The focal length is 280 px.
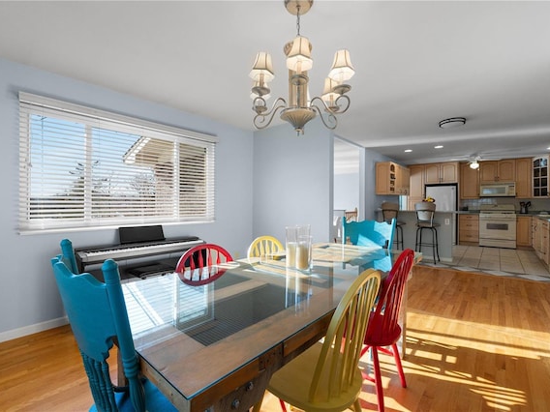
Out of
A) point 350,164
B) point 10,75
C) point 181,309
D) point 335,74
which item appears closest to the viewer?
point 181,309

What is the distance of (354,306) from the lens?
3.30 feet

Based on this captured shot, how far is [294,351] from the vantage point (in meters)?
0.97

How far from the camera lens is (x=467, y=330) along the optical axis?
2517 mm

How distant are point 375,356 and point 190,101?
9.84 feet

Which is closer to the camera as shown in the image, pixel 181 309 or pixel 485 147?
pixel 181 309

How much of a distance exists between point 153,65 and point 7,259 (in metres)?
2.03

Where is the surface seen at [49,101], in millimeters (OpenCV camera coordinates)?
(-1988, -928, 2415)

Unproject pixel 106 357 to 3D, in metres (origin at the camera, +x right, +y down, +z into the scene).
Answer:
(-0.47, 0.43, 0.77)

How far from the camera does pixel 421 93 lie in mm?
2945

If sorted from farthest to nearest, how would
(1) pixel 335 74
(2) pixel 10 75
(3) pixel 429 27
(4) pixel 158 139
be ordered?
(4) pixel 158 139 → (2) pixel 10 75 → (3) pixel 429 27 → (1) pixel 335 74

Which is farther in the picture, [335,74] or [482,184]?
[482,184]

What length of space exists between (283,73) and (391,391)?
2535 mm

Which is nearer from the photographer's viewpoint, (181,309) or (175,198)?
(181,309)

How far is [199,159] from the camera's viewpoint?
12.2ft

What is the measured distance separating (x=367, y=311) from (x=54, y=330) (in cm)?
282

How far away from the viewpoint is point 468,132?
4531 millimetres

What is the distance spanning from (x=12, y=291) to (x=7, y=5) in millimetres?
2116

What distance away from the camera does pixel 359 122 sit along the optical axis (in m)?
3.99

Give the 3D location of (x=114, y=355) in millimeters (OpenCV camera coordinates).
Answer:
(-1246, 1162, 2130)

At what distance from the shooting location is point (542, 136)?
475cm

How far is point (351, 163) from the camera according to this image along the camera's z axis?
6.81 meters

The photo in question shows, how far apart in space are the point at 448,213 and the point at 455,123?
79.1 inches
